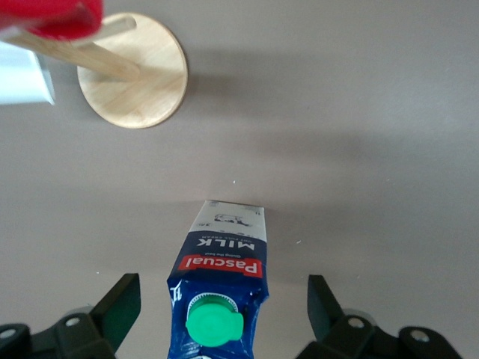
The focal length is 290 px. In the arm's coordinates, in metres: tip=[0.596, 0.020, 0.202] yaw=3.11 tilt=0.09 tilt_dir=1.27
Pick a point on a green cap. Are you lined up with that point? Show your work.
Green cap: at (213, 323)
Spot straight below the gripper: (230, 249)
Offset right in the picture ≈ -0.008 m
Offset up in the picture ≈ -0.027 m
Picture right, in the arm's axes = (cos(yaw), sin(yaw)) = (cos(3.11), sin(3.11)) = (-1.000, 0.032)
Picture up, in the arm's axes = (-sin(yaw), cos(yaw)) = (-0.032, -1.000)
Move = offset right × picture right + offset up × picture up = -0.008 × (-1.000, 0.032) + (-0.027) × (-0.032, -1.000) = (0.009, 0.027) m
New position = tip + move = (0.596, 0.020) + (0.009, 0.027) = (0.605, 0.047) m
Length of the move = √(0.009² + 0.027²) = 0.028 m
Lined up (within 0.02 m)? 0.028 ≥ 0.02, so no
